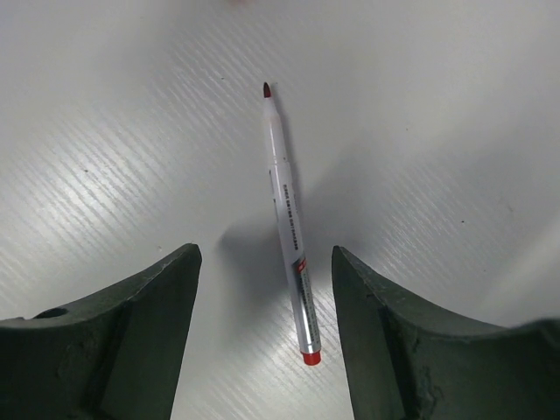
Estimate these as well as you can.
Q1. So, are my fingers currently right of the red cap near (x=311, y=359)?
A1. nope

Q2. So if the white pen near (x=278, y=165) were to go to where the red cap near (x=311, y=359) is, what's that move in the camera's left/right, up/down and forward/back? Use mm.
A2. right by 16; down by 93; forward by 10

